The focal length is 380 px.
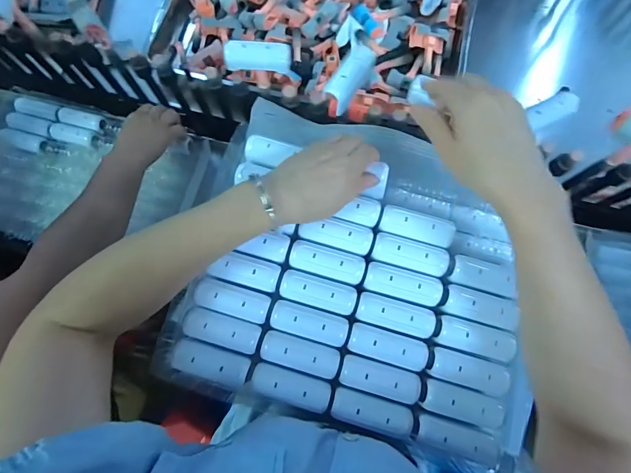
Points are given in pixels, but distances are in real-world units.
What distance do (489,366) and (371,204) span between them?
19.2 centimetres

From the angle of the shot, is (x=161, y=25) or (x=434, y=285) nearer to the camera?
(x=434, y=285)

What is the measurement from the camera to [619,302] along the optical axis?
572mm

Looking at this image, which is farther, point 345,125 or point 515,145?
point 345,125

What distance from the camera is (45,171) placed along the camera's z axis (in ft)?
2.13

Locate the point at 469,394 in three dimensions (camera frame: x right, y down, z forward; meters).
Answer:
(0.143, 0.146, 0.350)

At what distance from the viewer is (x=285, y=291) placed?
1.239 feet

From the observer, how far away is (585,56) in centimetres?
101.3

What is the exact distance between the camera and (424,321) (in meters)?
0.37

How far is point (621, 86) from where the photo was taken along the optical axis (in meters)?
1.00

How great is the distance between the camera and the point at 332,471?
0.28m

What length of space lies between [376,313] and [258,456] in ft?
0.53

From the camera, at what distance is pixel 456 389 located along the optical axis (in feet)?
1.16

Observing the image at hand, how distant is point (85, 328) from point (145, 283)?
0.05 m

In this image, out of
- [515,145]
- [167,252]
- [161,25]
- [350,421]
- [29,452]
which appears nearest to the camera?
[29,452]

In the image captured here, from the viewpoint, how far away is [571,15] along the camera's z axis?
0.96 metres

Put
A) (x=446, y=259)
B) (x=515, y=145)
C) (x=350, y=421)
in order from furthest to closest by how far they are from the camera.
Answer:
(x=446, y=259)
(x=350, y=421)
(x=515, y=145)

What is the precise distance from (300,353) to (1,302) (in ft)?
1.08

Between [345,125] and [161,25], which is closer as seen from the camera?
[345,125]

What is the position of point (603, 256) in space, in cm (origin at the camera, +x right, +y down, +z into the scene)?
(44.1, 3.1, 57.8)

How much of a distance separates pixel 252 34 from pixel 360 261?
1.873ft

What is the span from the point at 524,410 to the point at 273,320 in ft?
0.80

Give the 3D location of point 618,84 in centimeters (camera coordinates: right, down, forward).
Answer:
(80.6, -40.5, 100.4)
